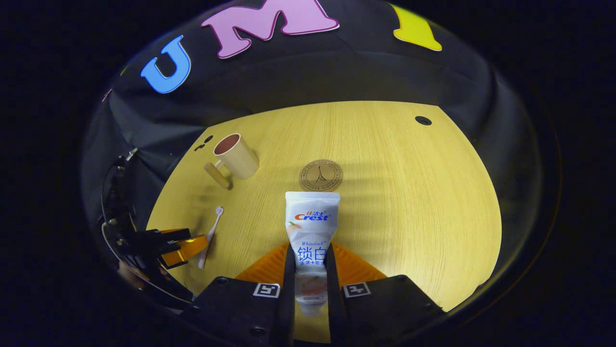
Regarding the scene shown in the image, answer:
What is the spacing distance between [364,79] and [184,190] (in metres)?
0.755

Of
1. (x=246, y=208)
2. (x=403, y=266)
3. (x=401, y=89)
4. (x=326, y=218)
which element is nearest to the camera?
(x=326, y=218)

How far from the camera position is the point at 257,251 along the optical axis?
0.244 m

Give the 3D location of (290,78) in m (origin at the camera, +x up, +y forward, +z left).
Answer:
(0.374, 0.417, 0.060)

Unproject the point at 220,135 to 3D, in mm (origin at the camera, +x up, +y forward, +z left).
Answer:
(211, 578, 388)

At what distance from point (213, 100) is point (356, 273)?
75.5 centimetres

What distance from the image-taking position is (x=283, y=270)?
0.299 feet

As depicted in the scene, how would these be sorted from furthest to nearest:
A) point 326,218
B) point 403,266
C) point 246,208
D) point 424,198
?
1. point 246,208
2. point 424,198
3. point 403,266
4. point 326,218

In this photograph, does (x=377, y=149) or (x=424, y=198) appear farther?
(x=377, y=149)

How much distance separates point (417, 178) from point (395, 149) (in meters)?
0.099

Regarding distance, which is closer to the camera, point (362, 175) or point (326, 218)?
point (326, 218)

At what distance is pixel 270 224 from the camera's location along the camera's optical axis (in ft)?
0.902

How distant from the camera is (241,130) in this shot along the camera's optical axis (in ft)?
1.787

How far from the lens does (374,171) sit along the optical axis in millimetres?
295

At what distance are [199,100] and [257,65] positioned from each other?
0.336m

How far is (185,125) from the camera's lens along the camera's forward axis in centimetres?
57.0

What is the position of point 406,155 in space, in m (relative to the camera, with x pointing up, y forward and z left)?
(0.057, 0.299, -0.222)

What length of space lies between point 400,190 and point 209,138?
30.19 inches

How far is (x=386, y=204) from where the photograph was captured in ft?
0.808

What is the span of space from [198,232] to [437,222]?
0.525m

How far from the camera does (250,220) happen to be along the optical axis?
29.0cm

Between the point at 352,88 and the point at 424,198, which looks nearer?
the point at 424,198

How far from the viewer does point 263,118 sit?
0.561 meters
